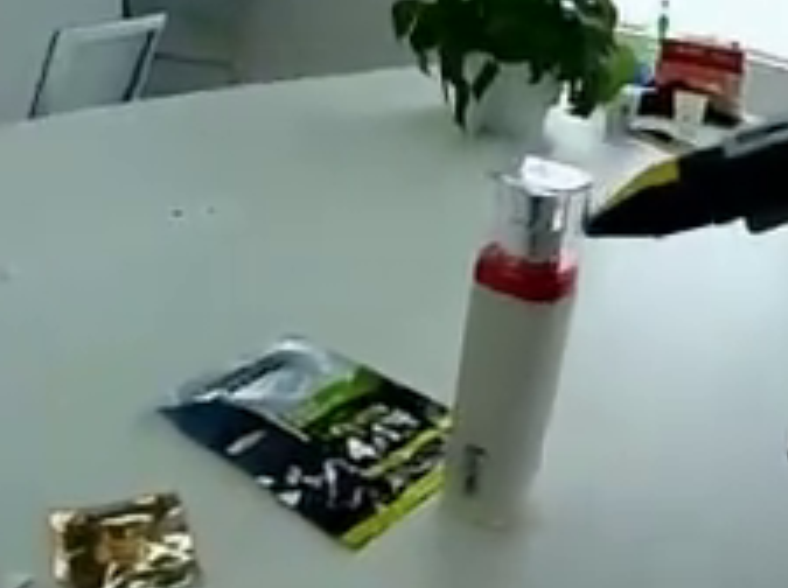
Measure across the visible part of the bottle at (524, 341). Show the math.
Actual size ≈ 4.1 cm
Edge pixels: (464, 332), (561, 348)
Size in pixels = √((561 - 464)² + (348 - 332)²) = 98 px
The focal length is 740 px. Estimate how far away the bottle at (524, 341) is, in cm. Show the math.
Distance = focal length × actual size / size in pixels = 740 × 4.1 / 98 = 31.0 cm
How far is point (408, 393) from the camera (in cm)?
42.8
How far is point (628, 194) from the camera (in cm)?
29.0
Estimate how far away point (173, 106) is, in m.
1.210
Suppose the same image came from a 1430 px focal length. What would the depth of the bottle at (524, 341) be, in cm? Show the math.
Distance = focal length × actual size / size in pixels = 1430 × 4.1 / 98 = 59.8 cm
